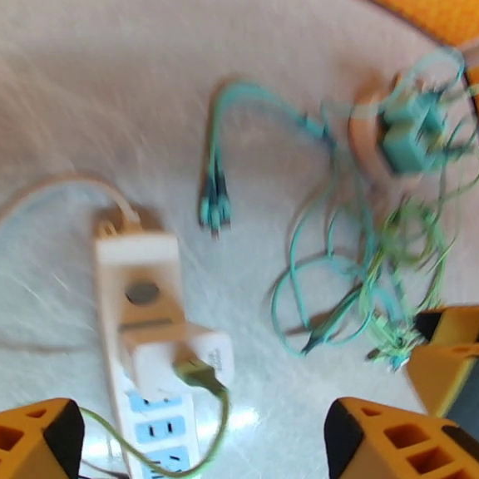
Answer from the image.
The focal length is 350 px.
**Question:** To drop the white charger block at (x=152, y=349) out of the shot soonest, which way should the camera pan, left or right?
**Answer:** Right.

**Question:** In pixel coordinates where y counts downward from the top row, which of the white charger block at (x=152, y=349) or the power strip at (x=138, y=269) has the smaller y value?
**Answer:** The power strip.

